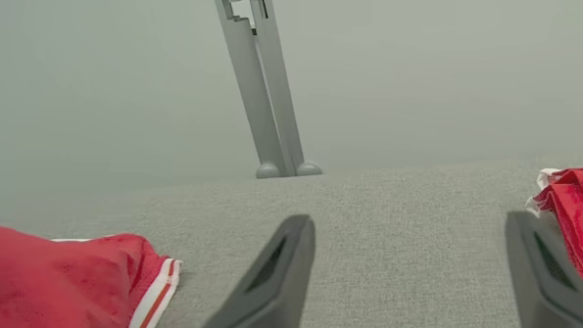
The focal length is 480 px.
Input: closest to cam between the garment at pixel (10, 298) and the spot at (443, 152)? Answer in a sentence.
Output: That's the garment at pixel (10, 298).
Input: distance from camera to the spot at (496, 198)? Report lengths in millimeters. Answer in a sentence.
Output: The depth is 371 millimeters.
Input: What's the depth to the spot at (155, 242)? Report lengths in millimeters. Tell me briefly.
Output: About 405 millimeters from the camera.
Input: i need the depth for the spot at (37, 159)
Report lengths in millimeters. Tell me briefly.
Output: Roughly 907 millimeters from the viewpoint.
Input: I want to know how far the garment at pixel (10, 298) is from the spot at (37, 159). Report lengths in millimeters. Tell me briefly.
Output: ~744 millimeters
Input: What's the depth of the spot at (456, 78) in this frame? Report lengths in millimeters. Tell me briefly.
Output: Approximately 681 millimeters.
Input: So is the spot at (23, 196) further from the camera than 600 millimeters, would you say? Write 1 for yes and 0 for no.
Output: 1
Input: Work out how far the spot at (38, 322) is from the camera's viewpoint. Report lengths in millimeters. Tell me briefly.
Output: About 220 millimeters.
